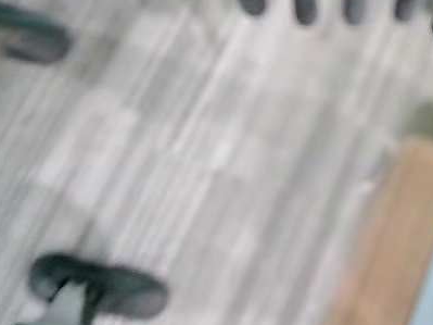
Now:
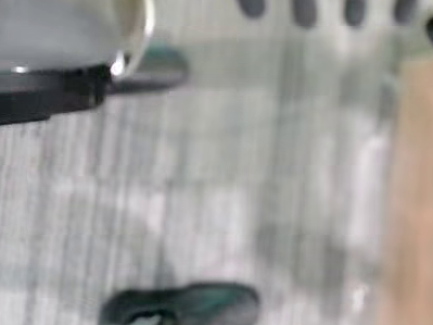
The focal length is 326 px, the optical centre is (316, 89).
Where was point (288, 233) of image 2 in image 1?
[276, 234]
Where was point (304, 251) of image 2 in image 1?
[282, 251]
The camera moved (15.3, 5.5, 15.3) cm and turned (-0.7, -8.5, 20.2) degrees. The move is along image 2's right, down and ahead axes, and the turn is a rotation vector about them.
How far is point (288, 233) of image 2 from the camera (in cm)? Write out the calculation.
In image 1: (276, 234)
Lens distortion: small
Corrected for the turn = (276, 234) rotated by (0.7, 8.5, -20.2) degrees = (375, 226)
Disparity in x = 375 − 288 = 87 px
Pixels from centre = 375 − 316 = 59 px
Depth = (focal length × move right − pixels from centre × move ahead) / disparity = (326 × 15.3 − 59 × 15.3) / 87 = (4987.8 − 902.7) / 87 = 4085.1 / 87 = 47.0 cm
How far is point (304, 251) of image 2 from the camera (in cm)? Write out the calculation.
In image 1: (282, 251)
Lens distortion: small
Corrected for the turn = (282, 251) rotated by (0.7, 8.5, -20.2) degrees = (387, 241)
Disparity in x = 387 − 304 = 83 px
Pixels from centre = 387 − 316 = 71 px
Depth = (focal length × move right − pixels from centre × move ahead) / disparity = (326 × 15.3 − 71 × 15.3) / 83 = (4987.8 − 1086.3) / 83 = 3901.5 / 83 = 47.0 cm
